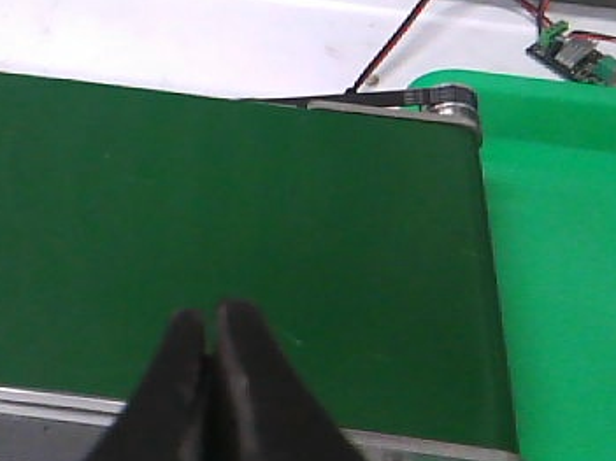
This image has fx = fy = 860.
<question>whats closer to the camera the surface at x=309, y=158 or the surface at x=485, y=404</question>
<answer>surface at x=485, y=404</answer>
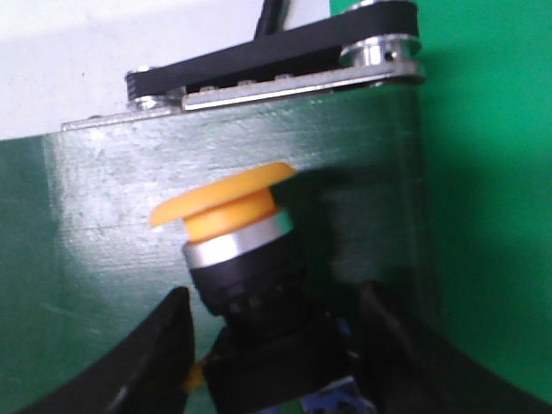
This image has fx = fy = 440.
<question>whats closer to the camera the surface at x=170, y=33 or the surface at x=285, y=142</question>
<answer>surface at x=285, y=142</answer>
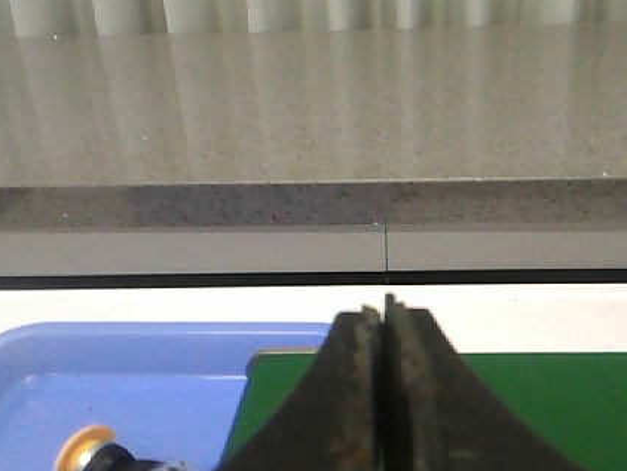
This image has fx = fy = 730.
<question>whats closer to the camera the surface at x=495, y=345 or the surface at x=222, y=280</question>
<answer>surface at x=495, y=345</answer>
